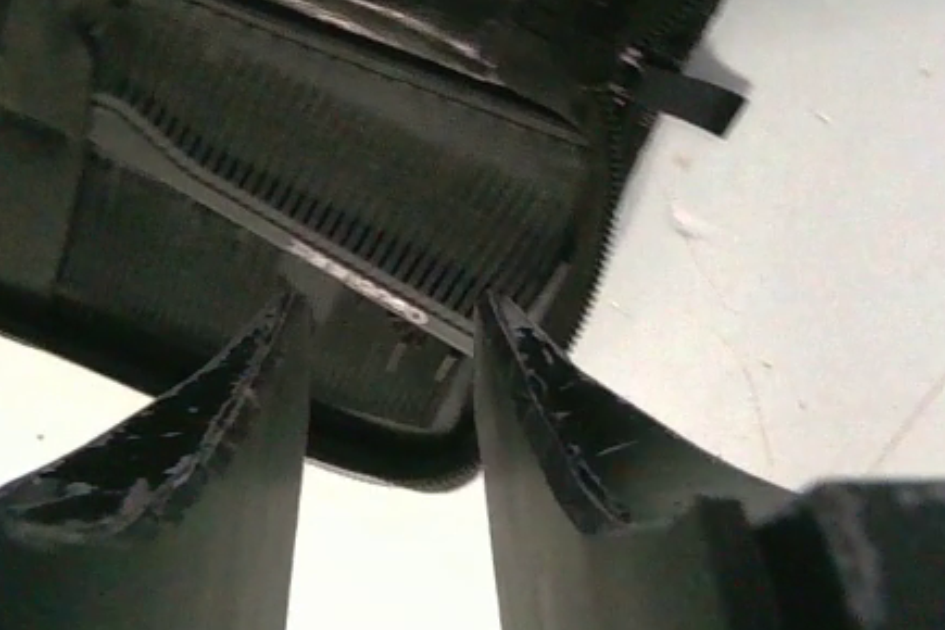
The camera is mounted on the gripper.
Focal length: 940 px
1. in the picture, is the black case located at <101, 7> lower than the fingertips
No
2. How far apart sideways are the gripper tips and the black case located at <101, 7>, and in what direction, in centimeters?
Left 5.2 cm
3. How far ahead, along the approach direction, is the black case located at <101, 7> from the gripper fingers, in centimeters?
About 5.3 cm
